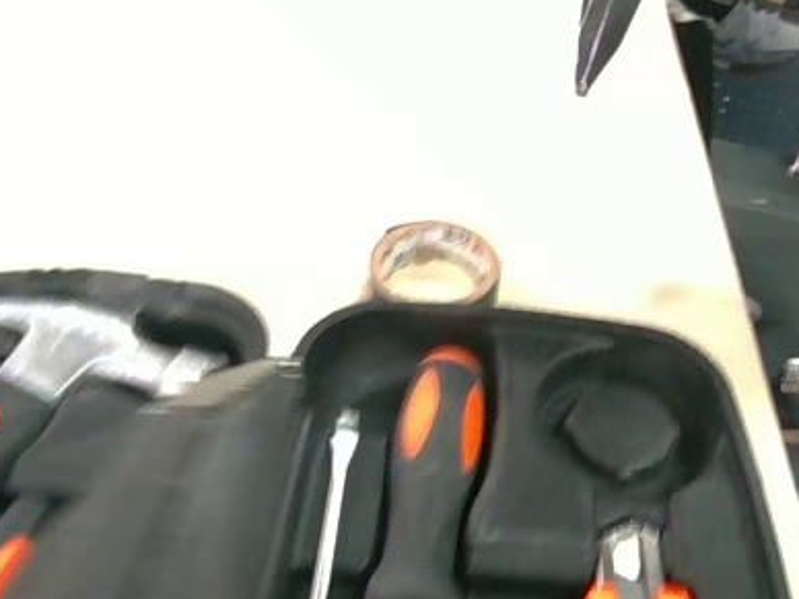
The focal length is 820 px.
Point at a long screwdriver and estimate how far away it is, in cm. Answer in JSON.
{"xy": [443, 414], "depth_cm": 24.4}
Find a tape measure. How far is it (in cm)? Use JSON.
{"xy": [429, 260], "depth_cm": 31.6}
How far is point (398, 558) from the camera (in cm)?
21.4
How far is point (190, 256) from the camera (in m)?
0.301
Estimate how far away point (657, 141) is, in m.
0.383
